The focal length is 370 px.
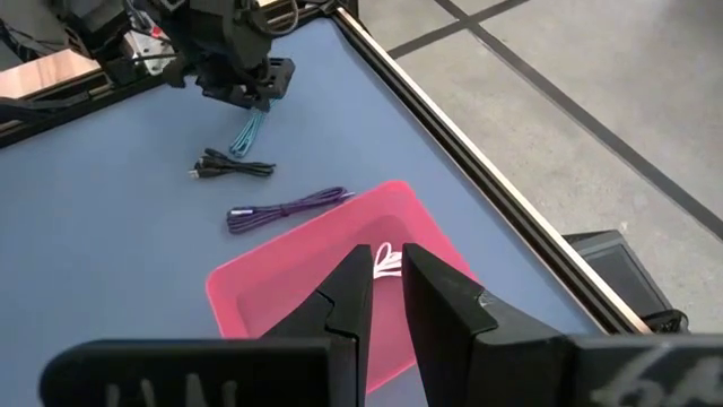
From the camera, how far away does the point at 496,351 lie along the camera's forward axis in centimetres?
5.4

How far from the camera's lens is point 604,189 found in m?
1.436

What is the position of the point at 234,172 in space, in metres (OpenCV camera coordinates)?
(-0.181, -0.044, 0.530)

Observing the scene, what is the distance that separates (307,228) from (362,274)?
0.348 metres

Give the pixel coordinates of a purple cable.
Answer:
[289,210]

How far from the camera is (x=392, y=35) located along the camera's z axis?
1881mm

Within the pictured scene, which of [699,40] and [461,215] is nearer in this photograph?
[461,215]

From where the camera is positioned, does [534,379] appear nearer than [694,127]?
Yes

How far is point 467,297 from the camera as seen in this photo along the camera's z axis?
72 millimetres

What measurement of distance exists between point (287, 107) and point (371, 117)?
0.134 metres

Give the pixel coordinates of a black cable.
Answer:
[231, 167]

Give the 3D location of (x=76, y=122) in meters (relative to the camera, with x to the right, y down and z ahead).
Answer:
(-0.457, -0.129, 0.587)

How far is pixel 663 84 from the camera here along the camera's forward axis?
169.4 cm

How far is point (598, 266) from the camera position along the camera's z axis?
2.647 ft

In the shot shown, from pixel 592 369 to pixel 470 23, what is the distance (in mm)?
2182

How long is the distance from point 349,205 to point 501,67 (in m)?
1.636

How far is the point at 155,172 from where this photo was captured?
53.5cm

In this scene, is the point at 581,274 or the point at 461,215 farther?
the point at 461,215

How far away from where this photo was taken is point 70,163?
21.58 inches
